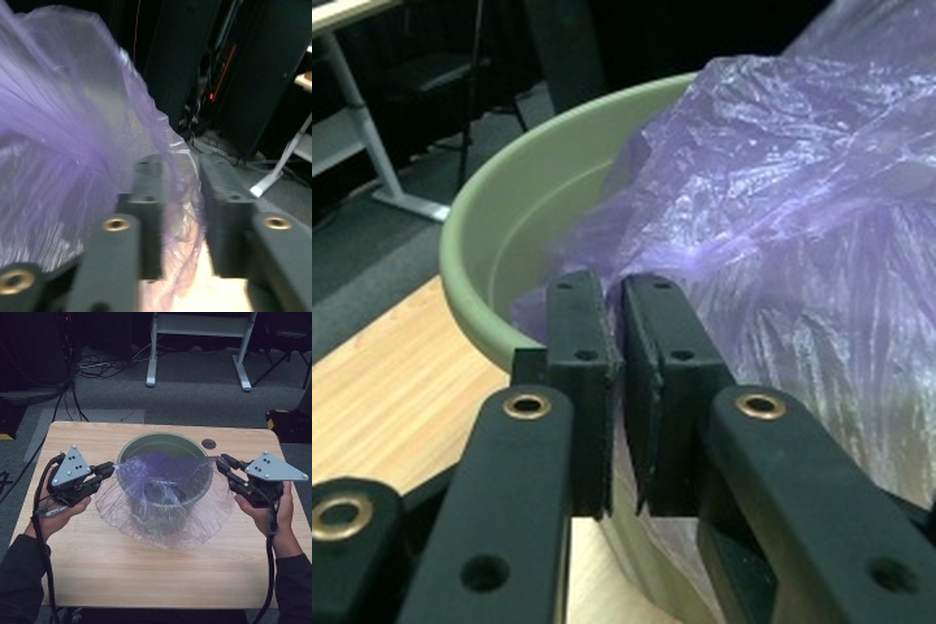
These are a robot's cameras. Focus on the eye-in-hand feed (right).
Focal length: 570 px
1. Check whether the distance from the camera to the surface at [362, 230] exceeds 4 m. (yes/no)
No.
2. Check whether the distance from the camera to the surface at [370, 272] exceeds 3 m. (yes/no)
No.
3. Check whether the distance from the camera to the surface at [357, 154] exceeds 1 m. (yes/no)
Yes.
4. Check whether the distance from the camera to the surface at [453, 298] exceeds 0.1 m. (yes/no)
Yes.
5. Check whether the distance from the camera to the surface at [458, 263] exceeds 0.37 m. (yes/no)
No.
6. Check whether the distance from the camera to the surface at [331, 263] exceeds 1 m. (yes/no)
Yes.
